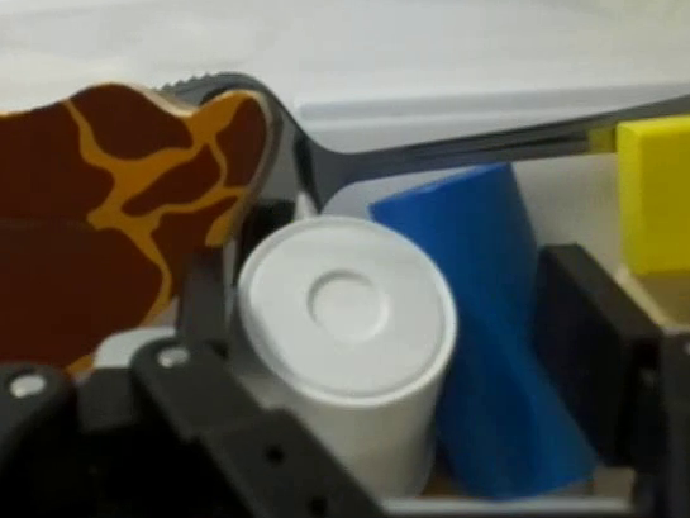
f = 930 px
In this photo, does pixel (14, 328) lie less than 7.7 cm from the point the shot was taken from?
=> no
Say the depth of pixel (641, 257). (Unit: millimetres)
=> approximately 188 mm
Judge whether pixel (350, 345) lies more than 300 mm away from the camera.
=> no
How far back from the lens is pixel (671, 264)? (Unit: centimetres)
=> approximately 18.8 cm
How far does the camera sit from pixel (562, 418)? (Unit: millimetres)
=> approximately 176 mm
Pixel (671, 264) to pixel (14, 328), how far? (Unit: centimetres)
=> approximately 13.0 cm
